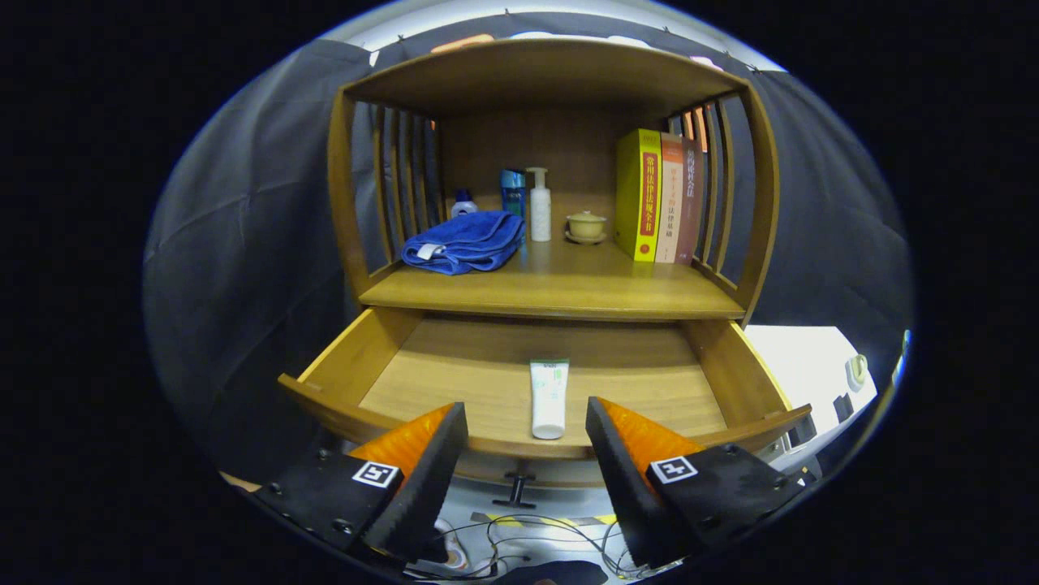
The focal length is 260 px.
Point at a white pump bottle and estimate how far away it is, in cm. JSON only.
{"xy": [539, 205], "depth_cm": 56.6}
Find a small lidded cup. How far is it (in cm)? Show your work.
Pixel: (586, 225)
Edge pixels: (565, 227), (605, 227)
Apparent size = 605 − 565 = 40 px
Actual size ≈ 8.9 cm
Distance = focal length × actual size ÷ apparent size = 260 × 8.9 ÷ 40 = 57.9 cm
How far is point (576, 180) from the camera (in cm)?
56.3
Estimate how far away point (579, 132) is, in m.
0.498
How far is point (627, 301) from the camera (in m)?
0.322
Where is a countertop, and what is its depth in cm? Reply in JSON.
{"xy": [560, 288], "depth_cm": 35.9}
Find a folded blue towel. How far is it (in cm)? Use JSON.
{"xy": [464, 242], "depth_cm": 41.0}
